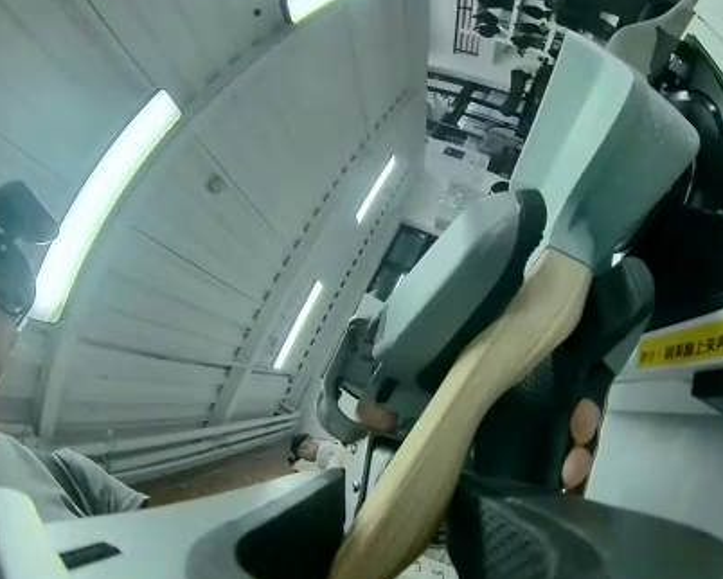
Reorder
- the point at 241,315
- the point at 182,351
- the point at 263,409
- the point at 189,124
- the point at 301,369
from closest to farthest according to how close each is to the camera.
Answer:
the point at 189,124, the point at 182,351, the point at 241,315, the point at 263,409, the point at 301,369

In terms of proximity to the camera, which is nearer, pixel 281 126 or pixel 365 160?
pixel 281 126

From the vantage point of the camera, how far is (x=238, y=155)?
2.016 m

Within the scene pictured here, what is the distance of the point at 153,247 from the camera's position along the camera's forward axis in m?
1.660

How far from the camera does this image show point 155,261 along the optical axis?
1707mm

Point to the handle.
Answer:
(441, 425)

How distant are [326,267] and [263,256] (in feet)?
3.927

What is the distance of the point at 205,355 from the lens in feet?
7.991

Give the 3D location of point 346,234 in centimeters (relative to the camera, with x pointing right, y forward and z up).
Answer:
(-22.3, 396.6, 78.9)

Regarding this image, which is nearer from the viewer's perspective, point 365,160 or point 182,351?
point 182,351

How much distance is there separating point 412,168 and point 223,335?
389.7 cm

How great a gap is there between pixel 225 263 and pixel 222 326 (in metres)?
0.634

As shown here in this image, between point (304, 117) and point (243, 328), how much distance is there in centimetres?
218.5

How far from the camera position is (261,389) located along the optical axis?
10.972ft

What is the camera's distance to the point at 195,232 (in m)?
1.945

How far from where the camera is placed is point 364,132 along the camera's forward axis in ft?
11.314

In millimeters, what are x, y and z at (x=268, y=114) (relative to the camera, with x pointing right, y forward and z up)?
(-766, 2085, 1442)

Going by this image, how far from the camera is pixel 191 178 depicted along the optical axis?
1.745 meters
